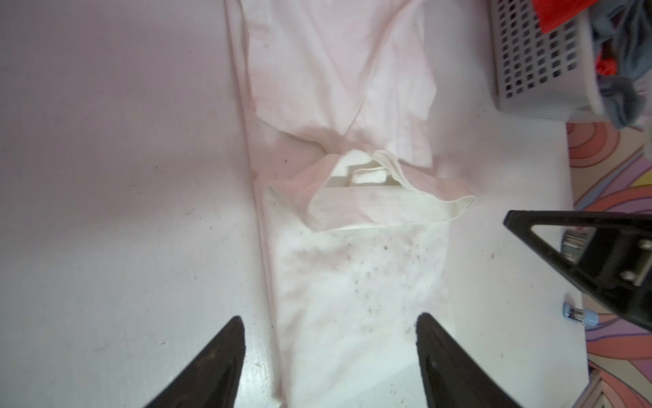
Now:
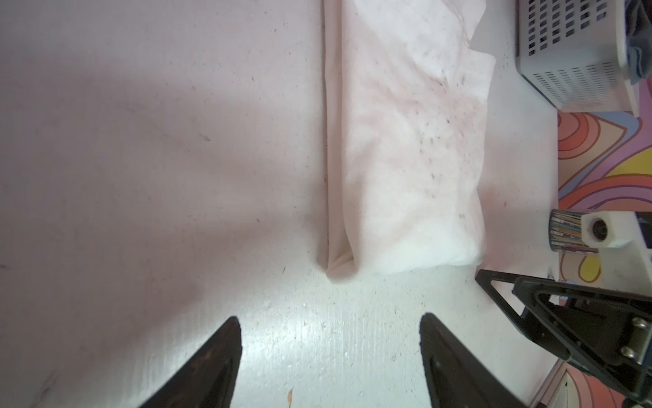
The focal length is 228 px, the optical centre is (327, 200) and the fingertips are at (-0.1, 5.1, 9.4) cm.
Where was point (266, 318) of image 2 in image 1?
out of view
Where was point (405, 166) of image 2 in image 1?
[337, 316]
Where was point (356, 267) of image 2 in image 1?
out of view
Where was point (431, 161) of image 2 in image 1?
[368, 296]
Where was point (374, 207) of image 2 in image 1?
[303, 371]
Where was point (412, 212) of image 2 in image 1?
[347, 355]
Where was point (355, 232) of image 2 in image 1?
[290, 393]
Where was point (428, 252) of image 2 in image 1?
[366, 382]
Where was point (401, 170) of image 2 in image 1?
[332, 323]
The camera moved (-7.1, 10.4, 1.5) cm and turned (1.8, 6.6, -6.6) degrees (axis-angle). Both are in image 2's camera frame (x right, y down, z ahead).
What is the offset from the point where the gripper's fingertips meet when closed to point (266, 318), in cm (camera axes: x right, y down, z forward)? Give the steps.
In image 1: out of view, so can't triangulate
Depth by eye: about 12.7 cm
Right of the camera: about -3.4 cm
Down from the camera: about 6.1 cm
Offset = (right, down, depth) - fingertips = (-3.4, 6.1, 12.7) - (-0.1, 5.1, 9.4) = (-3.3, 1.0, 3.3) cm
Between the fingers? no
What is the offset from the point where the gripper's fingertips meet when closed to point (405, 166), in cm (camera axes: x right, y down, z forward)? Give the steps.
In image 1: (337, 316)
Lens distortion: small
Corrected for the turn = (337, 316) rotated by (-1.8, -6.6, 6.6) degrees = (297, 325)
Disparity in y = 325 - 166 = 159 px
Pixels from centre = 325 - 200 = 125 px
Depth = (focal length * move down - pixels from centre * move ahead) / disparity = (228 * 10.4 - 125 * 1.5) / 159 = (2371.2 - 187.5) / 159 = 2183.7 / 159 = 13.7 cm
Right of the camera = (x - centre x) * depth / focal length = (405 - 327) * 13.7 / 228 = 4.7 cm
Down from the camera = (y - centre y) * depth / focal length = (166 - 200) * 13.7 / 228 = -2.0 cm
Offset = (right, down, depth) - fingertips = (4.7, -2.0, 13.7) - (-0.1, 5.1, 9.4) = (4.8, -7.1, 4.3) cm
Between the fingers? no
